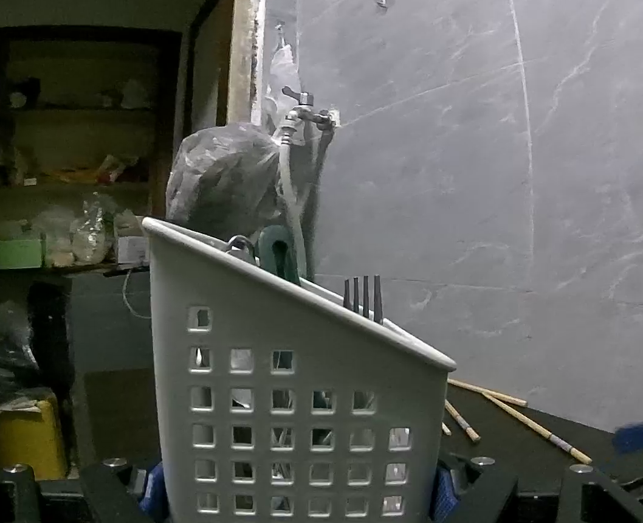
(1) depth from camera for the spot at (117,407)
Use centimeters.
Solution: 46.6cm
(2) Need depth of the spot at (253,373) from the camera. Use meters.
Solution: 0.100m
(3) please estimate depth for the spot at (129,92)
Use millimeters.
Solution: 1990mm
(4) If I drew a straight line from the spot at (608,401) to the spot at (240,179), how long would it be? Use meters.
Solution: 0.675m
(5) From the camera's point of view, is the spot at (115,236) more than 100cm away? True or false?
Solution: true
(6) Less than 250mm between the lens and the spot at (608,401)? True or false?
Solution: false
